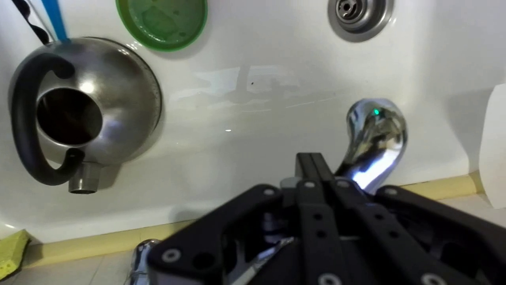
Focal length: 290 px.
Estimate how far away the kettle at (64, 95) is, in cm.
36.9
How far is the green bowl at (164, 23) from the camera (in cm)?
39.6
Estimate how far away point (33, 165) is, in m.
0.274
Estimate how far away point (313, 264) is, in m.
0.074
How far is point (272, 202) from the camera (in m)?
0.116
